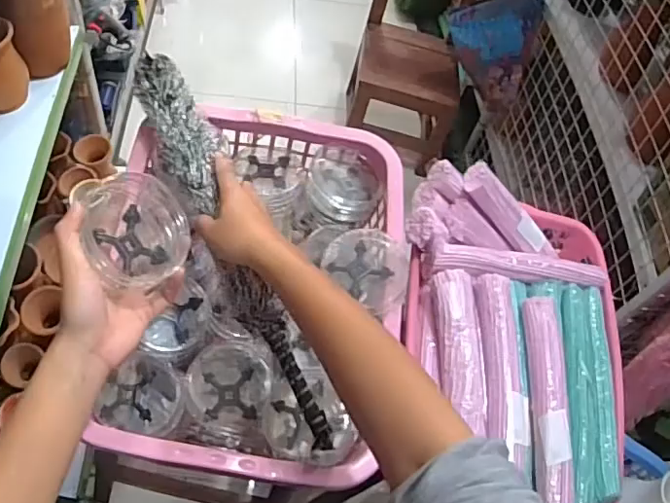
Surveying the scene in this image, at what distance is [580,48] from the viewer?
124.1 centimetres

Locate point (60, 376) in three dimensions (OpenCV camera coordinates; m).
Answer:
(-0.184, 0.090, 0.374)

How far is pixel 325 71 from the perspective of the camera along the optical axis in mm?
2070

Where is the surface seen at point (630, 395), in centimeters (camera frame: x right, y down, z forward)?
(54.9, 25.4, 95.3)

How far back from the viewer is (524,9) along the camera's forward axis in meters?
1.375

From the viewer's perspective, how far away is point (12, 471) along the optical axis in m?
0.332

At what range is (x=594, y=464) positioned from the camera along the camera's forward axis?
26.03 inches

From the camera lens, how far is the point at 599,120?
1.192 m

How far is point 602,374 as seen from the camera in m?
0.732

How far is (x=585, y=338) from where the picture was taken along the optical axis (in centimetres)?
74.4

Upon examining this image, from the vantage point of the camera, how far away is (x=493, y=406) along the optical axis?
65.3 cm
